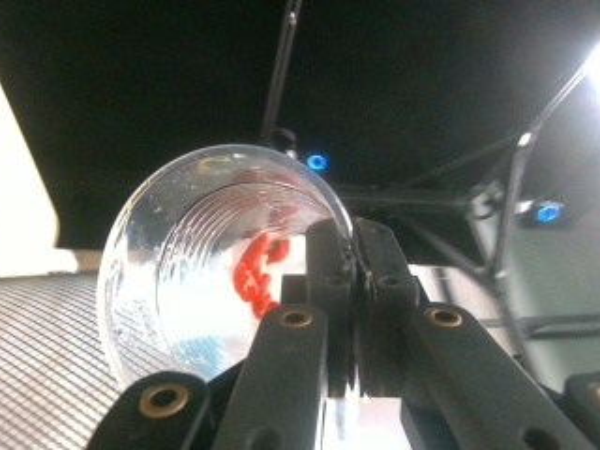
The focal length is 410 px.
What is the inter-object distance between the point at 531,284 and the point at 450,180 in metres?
0.44

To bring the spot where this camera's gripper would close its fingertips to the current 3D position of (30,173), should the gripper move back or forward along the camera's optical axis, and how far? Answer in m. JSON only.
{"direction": "forward", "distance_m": 0.360}

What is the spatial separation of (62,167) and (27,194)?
92.6cm

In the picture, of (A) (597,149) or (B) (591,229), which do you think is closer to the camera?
(A) (597,149)

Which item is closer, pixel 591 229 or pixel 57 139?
pixel 57 139

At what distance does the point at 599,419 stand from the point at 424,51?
3.675 feet

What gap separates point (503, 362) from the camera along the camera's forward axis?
0.195ft

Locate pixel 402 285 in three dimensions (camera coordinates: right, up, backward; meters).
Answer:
(0.019, -0.012, -0.077)

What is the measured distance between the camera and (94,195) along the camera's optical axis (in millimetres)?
1331

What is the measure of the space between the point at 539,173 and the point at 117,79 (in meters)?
1.26

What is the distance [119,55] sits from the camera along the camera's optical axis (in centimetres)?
104.0

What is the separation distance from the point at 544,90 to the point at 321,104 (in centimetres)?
60.8

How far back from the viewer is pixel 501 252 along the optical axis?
3.974 feet

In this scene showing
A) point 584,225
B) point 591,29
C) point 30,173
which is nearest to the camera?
point 30,173

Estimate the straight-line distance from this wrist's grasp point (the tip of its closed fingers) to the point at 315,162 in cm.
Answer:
119.6

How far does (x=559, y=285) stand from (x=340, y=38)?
108.9 cm

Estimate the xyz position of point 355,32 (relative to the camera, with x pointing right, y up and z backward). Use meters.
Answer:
(0.136, 0.471, -0.994)

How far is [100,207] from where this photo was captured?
4.417ft

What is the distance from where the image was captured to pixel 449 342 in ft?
0.21

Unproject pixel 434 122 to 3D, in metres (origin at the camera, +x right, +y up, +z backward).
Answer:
(0.395, 0.301, -1.190)

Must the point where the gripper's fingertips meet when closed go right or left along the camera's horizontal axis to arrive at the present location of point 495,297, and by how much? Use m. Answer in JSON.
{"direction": "right", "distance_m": 0.573}

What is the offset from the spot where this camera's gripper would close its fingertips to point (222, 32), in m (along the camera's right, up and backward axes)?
(-0.204, 0.486, -0.903)

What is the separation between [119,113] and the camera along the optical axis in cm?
116.4

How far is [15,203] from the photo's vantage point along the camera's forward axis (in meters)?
0.44

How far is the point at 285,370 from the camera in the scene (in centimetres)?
6.0

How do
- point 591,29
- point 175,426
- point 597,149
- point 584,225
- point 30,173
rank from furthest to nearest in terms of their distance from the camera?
point 584,225 > point 597,149 > point 591,29 > point 30,173 > point 175,426

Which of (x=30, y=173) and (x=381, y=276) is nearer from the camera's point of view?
(x=381, y=276)
